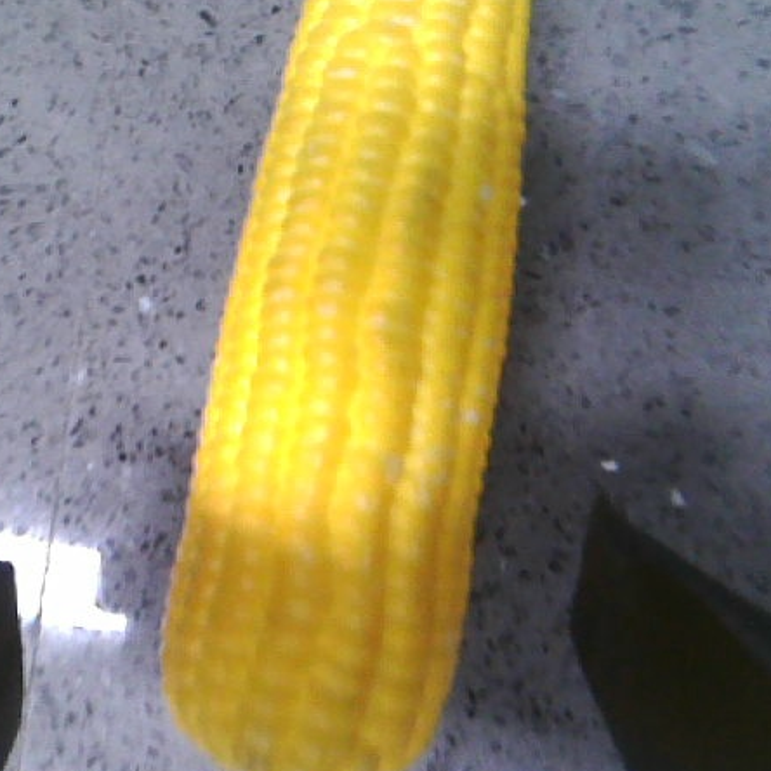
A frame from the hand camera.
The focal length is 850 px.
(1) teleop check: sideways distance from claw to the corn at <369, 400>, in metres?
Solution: 0.011 right
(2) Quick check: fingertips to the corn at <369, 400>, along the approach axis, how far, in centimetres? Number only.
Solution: 2.2
